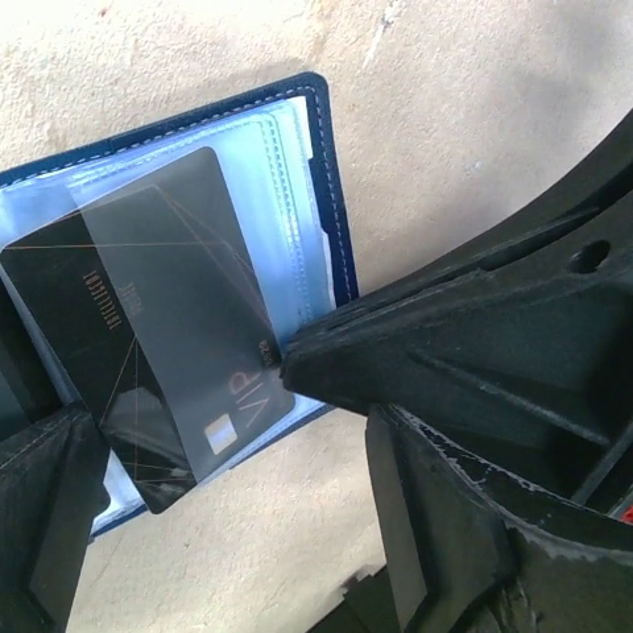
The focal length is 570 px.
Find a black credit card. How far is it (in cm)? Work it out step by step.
Location: (132, 276)
Endpoints: (74, 383), (257, 288)
Span in pixels = sqrt((257 - 74)**2 + (383 - 288)**2) = 206 px
Real span ~ 5.2 cm
Distance = focal length * real span / span in pixels = 570 * 5.2 / 206 = 14.4 cm
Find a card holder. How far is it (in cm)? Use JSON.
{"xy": [264, 131], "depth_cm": 14.3}
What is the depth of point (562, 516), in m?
0.078
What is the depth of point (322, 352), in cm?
15.0
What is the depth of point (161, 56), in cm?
13.2
